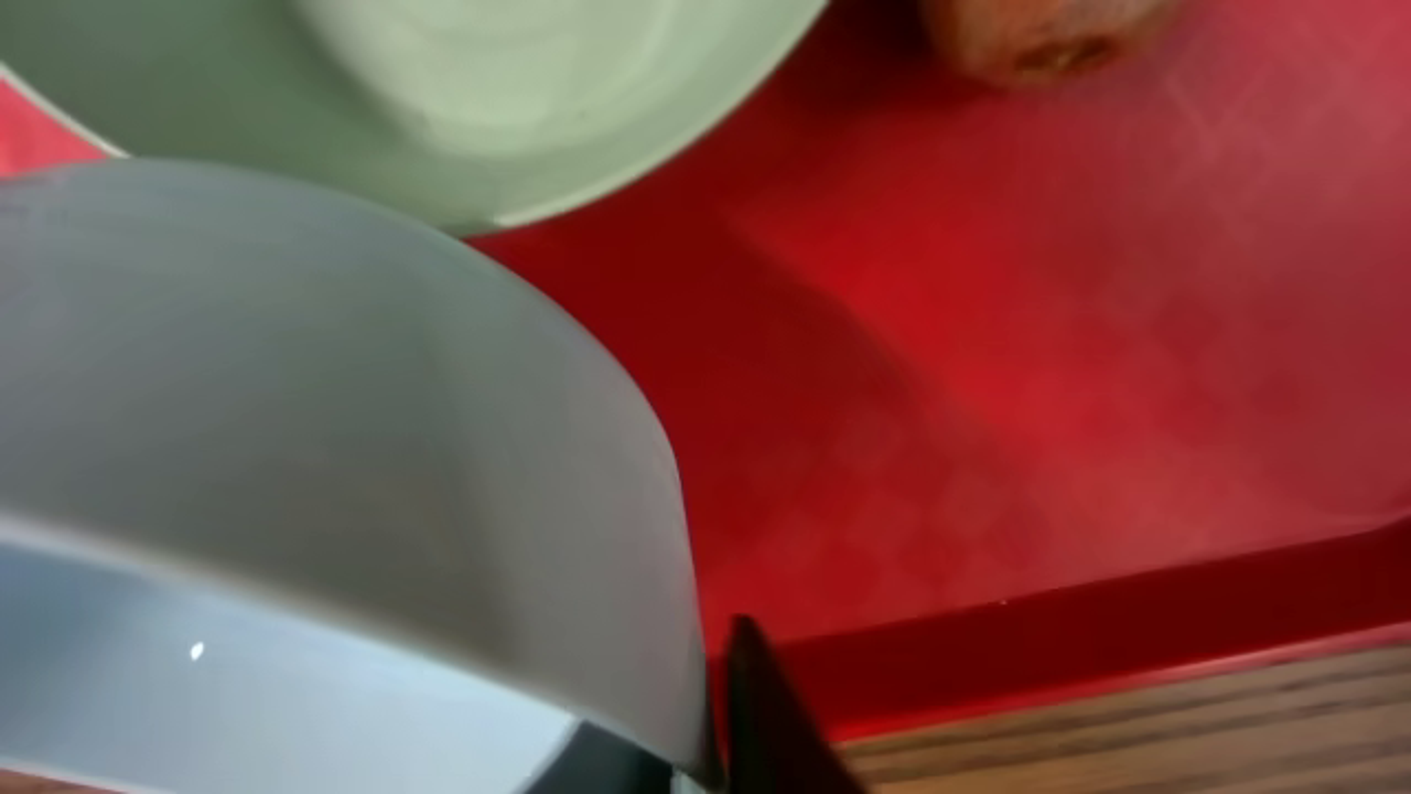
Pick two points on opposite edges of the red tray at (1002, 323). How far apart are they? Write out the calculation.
Real span ≈ 12.0 cm
Opposite edges: (943, 78), (943, 717)
Apparent span = 717 - 78 = 639 px
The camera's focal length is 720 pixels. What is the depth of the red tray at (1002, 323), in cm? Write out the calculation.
Distance from the camera = focal length * real span / apparent span = 720 * 12.0 / 639 = 13.5 cm
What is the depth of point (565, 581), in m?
0.07
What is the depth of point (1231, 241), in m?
0.13
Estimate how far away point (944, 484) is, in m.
0.14
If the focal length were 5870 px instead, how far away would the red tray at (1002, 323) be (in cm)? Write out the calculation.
Distance from the camera = focal length * real span / apparent span = 5870 * 12.0 / 639 = 110.2 cm
